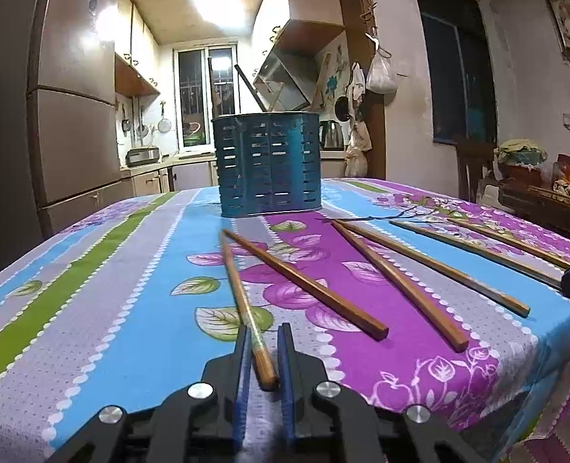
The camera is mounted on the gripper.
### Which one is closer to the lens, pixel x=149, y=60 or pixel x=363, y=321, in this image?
Pixel x=363, y=321

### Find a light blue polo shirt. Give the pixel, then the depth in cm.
No light blue polo shirt in view

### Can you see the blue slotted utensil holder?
Yes

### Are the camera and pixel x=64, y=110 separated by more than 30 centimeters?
Yes

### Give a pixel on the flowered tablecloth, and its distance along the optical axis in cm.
x=98, y=307, 16.2 centimeters

